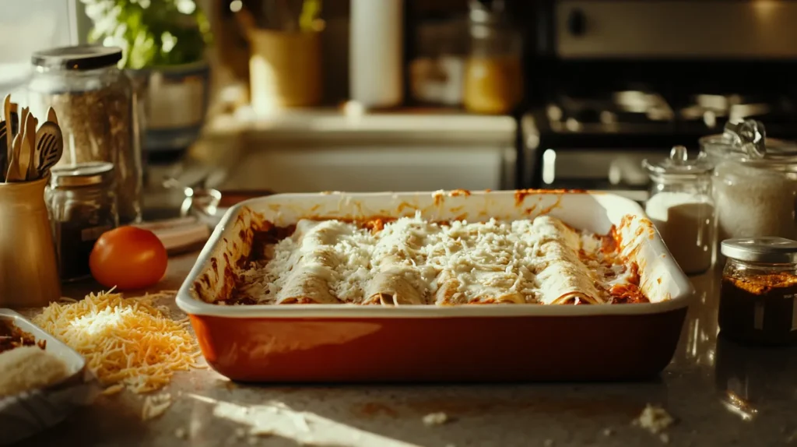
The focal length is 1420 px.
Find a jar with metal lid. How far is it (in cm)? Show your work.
Position in the image: (93, 114)
Edge pixels: (58, 48), (139, 219)
Span in pixels = √((139 - 58)² + (219 - 48)²) = 189 px
Actual span ≈ 17.6 cm
Distance = focal length · actual span / span in pixels = 1420 · 17.6 / 189 = 132.2 cm
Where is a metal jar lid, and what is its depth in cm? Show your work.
Position in the image: (77, 58)
Edge pixels: (30, 59), (121, 56)
Span in pixels = √((121 - 30)² + (59 - 56)²) = 91 px
Actual span ≈ 8.4 cm
Distance = focal length · actual span / span in pixels = 1420 · 8.4 / 91 = 131.1 cm
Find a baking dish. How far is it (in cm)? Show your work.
Position in the image: (436, 325)
Edge pixels: (177, 302), (687, 302)
Span in pixels = 687 - 177 = 510 px
Actual span ≈ 37.4 cm
Distance = focal length · actual span / span in pixels = 1420 · 37.4 / 510 = 104.1 cm
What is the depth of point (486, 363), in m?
1.041
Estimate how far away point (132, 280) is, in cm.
122.1
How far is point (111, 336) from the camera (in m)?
1.093
